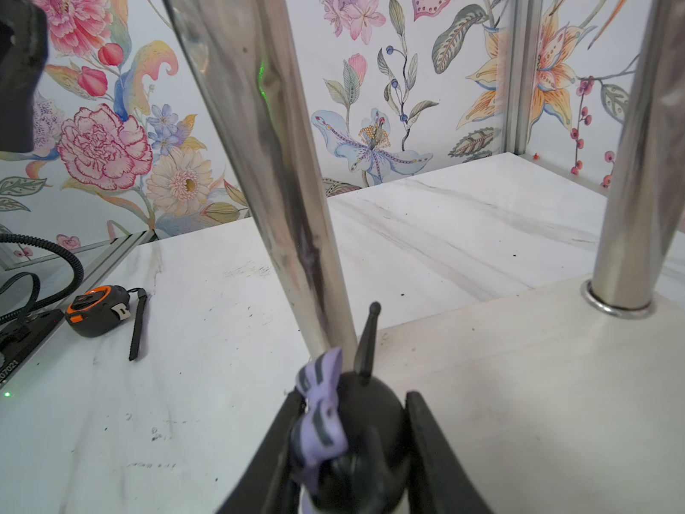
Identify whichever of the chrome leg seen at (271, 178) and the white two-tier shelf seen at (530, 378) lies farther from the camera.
The white two-tier shelf
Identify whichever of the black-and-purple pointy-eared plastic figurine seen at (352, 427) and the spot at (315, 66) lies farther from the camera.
The spot at (315, 66)
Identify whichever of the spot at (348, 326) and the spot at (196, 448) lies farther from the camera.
The spot at (196, 448)
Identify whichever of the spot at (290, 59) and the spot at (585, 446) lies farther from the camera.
The spot at (585, 446)
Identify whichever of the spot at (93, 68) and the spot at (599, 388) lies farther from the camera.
The spot at (93, 68)
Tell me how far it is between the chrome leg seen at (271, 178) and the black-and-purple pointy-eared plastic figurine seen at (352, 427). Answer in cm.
7.2 cm
